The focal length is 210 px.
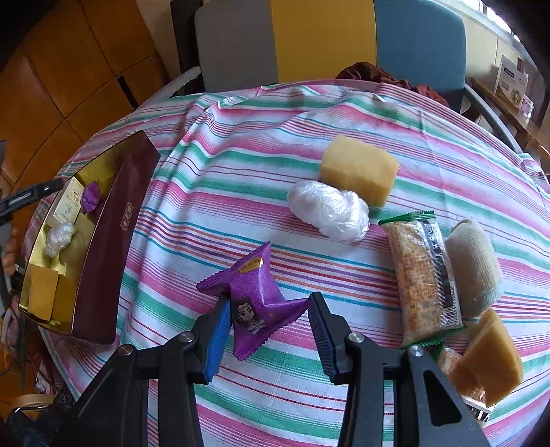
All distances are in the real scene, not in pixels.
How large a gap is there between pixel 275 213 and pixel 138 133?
0.239 meters

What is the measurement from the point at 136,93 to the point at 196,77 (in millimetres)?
450

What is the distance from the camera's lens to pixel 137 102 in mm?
863

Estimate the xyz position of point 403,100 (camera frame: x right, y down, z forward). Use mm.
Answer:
(209, -219, 230)

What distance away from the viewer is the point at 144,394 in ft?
0.171

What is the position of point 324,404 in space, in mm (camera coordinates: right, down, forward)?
(37, 112, 107)

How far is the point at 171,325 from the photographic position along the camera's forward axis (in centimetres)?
14.7

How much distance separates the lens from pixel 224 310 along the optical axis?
0.096 metres

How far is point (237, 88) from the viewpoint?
76.0cm

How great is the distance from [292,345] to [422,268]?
0.109 meters

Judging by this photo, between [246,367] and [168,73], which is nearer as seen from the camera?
[246,367]

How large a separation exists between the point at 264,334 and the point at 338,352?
0.149 ft

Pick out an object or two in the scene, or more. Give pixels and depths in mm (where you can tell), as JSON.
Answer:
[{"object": "cracker pack", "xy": [422, 275], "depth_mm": 120}, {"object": "white plastic wad", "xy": [326, 209], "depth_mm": 141}, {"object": "box", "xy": [113, 241], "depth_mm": 172}, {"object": "yellow wedge", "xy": [487, 360]}, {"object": "beige roll", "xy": [472, 264]}, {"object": "yellow block", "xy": [359, 174], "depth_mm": 156}]

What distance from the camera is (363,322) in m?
0.132

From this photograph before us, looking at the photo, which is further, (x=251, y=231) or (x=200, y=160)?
(x=200, y=160)

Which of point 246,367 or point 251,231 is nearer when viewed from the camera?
point 246,367

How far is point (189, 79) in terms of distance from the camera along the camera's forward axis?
691 mm

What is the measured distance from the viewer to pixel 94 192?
258 millimetres
